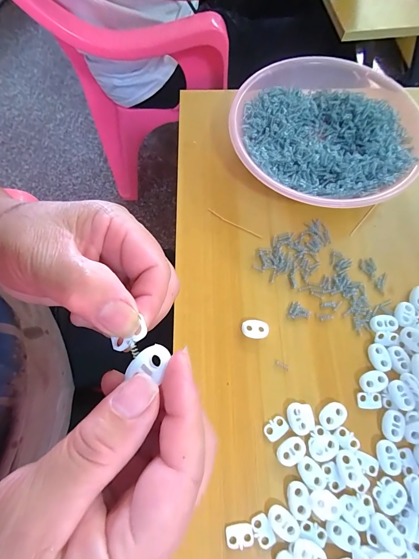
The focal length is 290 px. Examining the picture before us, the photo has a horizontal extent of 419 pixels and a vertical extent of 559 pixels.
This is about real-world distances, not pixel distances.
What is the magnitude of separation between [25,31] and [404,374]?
6.356 feet

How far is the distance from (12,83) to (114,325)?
5.176ft

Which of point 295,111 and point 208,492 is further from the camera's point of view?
point 295,111

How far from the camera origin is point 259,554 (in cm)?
20.2

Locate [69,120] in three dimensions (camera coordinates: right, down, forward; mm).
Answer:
(-547, -621, 1102)

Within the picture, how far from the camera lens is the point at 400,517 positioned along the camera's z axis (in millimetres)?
212

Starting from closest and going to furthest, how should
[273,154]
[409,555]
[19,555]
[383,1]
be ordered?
[19,555]
[409,555]
[273,154]
[383,1]

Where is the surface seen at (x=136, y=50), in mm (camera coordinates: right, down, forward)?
(-123, -386, 480)

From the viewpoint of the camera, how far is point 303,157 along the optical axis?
0.300 metres

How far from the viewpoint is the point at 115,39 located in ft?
1.585

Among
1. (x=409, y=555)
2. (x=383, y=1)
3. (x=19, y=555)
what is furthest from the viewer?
(x=383, y=1)

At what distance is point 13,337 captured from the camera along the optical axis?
22.5cm

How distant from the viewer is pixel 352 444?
0.227 meters

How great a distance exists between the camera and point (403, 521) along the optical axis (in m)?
0.210

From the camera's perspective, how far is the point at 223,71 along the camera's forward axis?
55.2 centimetres

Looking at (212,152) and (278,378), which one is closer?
(278,378)

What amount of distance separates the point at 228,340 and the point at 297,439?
0.290ft

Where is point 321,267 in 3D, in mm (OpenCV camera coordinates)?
(103, -11, 277)

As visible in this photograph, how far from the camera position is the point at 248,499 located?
214 mm

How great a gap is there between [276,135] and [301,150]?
30 millimetres

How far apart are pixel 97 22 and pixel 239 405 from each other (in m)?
0.641

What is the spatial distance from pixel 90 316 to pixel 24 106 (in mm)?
1378

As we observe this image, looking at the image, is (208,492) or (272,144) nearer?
(208,492)
